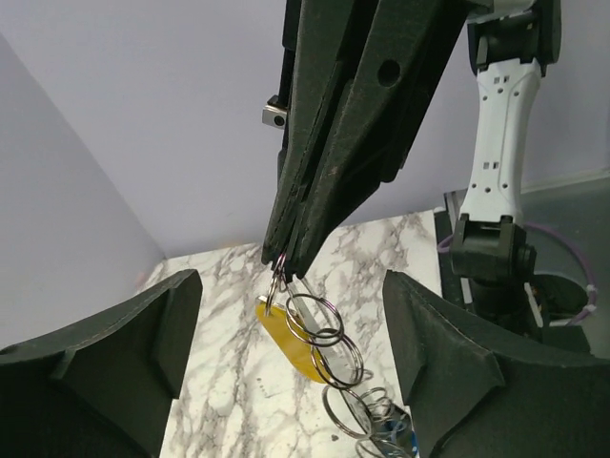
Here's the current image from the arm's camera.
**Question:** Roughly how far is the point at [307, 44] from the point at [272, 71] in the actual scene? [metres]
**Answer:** 0.595 m

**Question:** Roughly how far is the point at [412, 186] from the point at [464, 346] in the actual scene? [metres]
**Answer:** 0.723 m

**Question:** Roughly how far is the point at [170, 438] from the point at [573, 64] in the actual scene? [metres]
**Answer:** 0.831 m

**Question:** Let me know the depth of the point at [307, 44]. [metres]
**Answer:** 0.136 m

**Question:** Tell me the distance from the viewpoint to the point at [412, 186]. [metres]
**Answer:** 0.765 m

